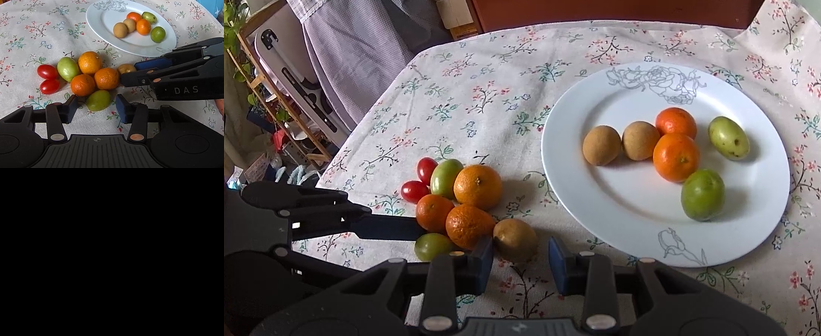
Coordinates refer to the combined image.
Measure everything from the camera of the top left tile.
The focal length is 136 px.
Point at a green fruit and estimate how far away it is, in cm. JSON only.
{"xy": [98, 100], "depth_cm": 15.3}
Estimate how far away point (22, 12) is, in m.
0.268
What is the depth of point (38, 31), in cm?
23.6
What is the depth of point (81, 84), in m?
0.157
